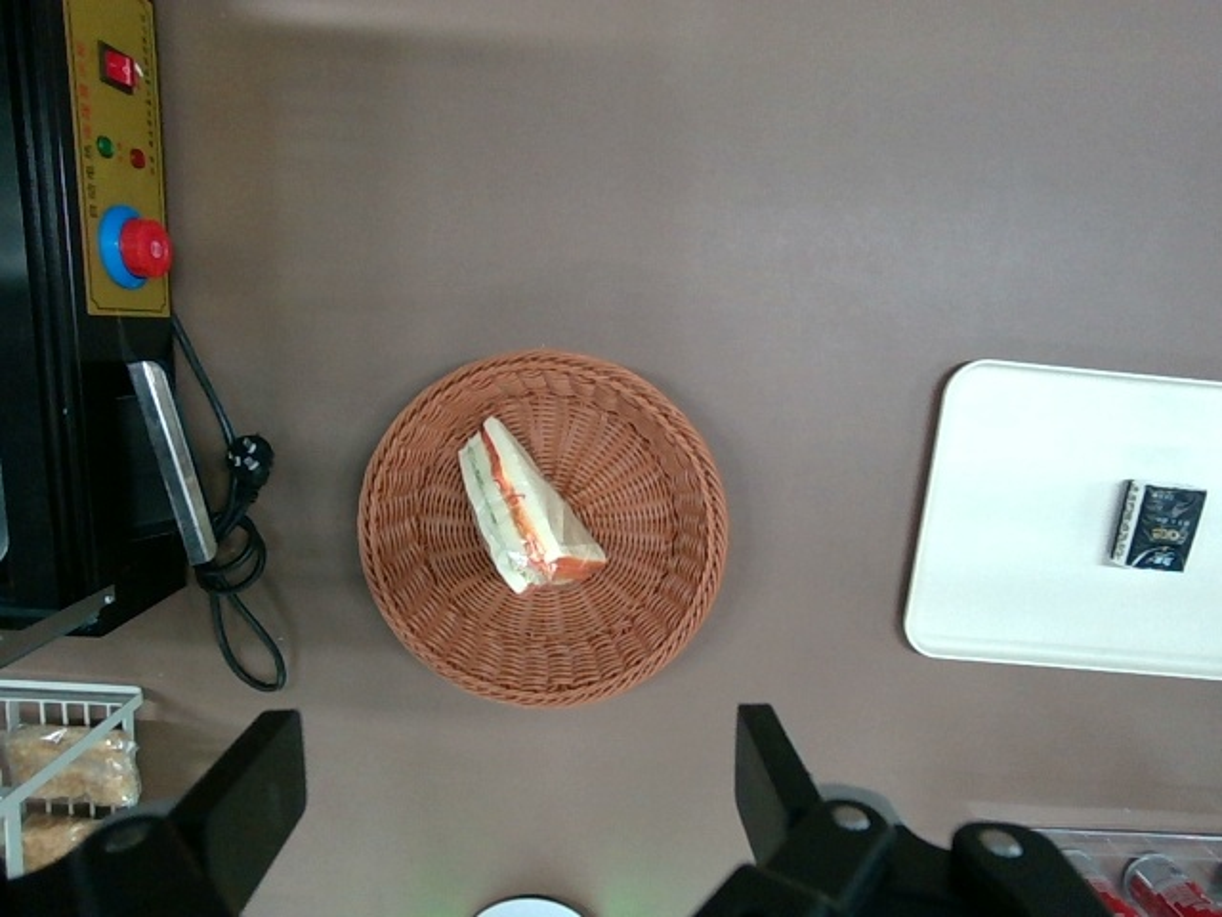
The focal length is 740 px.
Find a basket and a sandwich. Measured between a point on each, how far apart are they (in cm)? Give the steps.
Basket: at (650, 575), depth ~ 63.6 cm
Sandwich: at (520, 505), depth ~ 53.6 cm
Difference across the image ~ 11.8 cm
Depth difference = 63.6 - 53.6 = 10.0 cm
Distance = sqrt(difference across the image**2 + depth difference**2) = sqrt(11.8**2 + 10.0**2) = 15.5 cm
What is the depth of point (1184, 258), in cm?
60.8
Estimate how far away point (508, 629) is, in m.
0.647
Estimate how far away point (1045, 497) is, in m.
0.644
